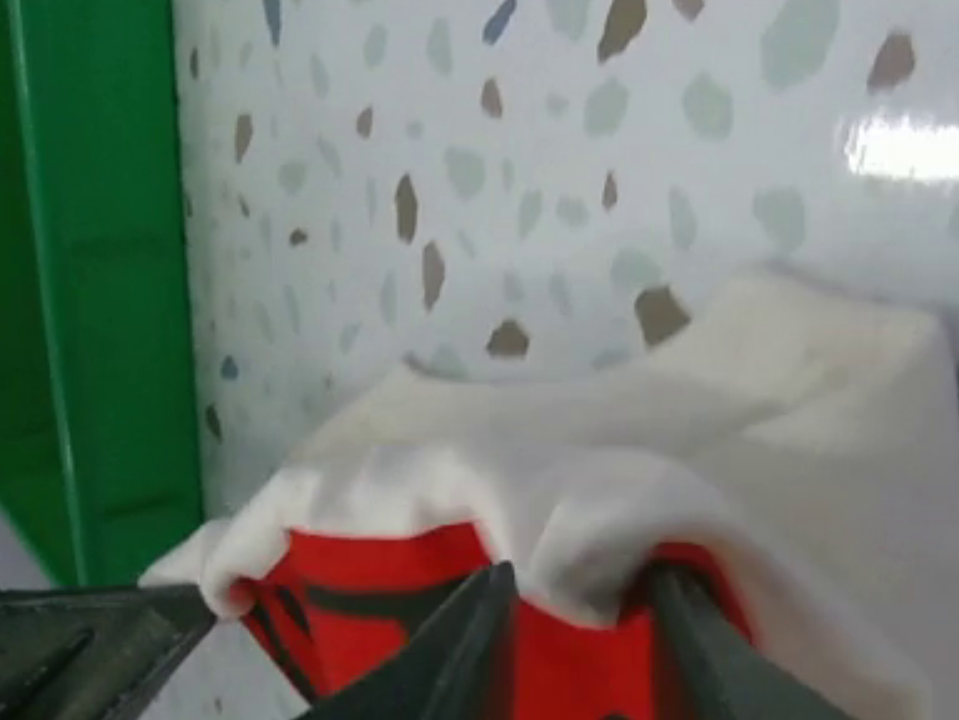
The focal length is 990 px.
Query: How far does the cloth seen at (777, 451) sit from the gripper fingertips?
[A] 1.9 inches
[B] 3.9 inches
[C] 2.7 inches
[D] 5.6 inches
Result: A
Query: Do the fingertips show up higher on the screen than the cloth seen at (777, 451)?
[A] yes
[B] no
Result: B
